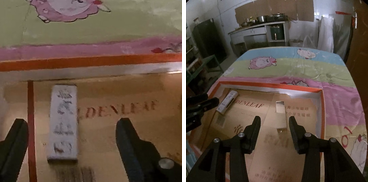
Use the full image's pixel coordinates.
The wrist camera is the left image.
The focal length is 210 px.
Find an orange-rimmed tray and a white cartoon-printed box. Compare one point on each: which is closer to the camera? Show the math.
Orange-rimmed tray: pixel (110, 61), depth ≈ 21.5 cm
White cartoon-printed box: pixel (63, 114), depth ≈ 18.6 cm
Depths: 18.6 < 21.5
Closer to the camera: white cartoon-printed box
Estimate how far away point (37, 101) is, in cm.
20.7
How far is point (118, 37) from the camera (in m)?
0.282
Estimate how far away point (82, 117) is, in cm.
19.9
